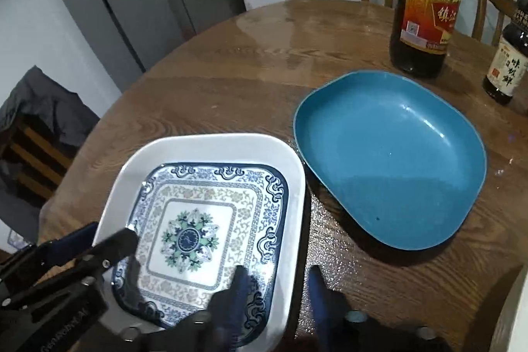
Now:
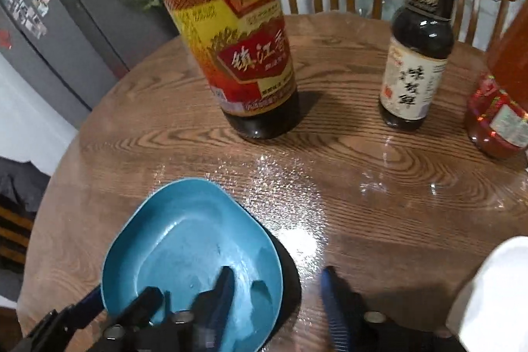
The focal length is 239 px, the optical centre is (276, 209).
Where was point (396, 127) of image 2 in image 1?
[494, 98]
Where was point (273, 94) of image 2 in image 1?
[444, 44]
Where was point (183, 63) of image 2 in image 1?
[316, 16]
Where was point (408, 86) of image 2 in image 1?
[510, 70]
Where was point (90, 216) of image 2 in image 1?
[223, 97]
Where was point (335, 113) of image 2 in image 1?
[458, 79]
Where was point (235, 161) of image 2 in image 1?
hidden
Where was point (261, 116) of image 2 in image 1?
[431, 56]
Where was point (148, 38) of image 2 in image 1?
[219, 11]
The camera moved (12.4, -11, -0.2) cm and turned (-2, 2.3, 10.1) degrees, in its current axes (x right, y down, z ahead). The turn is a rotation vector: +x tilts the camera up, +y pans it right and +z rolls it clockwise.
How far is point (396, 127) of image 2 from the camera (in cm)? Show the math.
Same point in image 1: (494, 98)
Lens distortion: too large to triangulate
Depth ≈ 17.1 cm
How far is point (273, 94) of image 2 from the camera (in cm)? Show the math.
Same point in image 1: (444, 44)
Lens distortion: too large to triangulate
Depth ≈ 14.2 cm
